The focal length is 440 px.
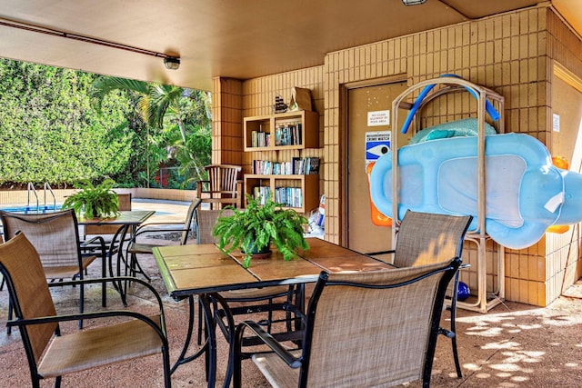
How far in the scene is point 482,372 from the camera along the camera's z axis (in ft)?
8.30

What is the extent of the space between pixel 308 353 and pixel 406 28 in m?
3.93

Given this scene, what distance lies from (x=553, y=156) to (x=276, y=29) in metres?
2.85

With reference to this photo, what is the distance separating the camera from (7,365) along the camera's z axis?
259cm

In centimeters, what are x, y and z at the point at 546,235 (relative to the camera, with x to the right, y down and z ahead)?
(215, 35, 375)

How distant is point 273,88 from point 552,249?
4.22 m

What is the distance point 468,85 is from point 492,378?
221 centimetres

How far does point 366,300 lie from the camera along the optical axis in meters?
1.31

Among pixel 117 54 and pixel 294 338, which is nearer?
pixel 294 338

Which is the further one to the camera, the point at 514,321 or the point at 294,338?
the point at 514,321

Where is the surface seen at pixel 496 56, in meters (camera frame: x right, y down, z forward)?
(1.84, -1.23, 4.00)

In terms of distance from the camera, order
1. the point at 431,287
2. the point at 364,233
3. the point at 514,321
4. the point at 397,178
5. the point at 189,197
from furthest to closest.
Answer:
1. the point at 189,197
2. the point at 364,233
3. the point at 397,178
4. the point at 514,321
5. the point at 431,287

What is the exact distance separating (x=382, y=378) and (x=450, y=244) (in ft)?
3.27

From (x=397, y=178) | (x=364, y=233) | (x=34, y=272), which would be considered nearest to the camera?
(x=34, y=272)

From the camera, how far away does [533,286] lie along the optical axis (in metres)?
3.83

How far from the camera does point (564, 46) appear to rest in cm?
411

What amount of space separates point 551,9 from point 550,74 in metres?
0.55

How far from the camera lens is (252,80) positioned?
6.85m

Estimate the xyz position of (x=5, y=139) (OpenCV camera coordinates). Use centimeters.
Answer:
(-949, -181, 1475)

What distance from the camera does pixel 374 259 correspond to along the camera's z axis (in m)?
2.26

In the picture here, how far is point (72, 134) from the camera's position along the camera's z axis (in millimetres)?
16156

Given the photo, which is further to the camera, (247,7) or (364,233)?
(364,233)

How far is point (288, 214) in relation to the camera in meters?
2.26
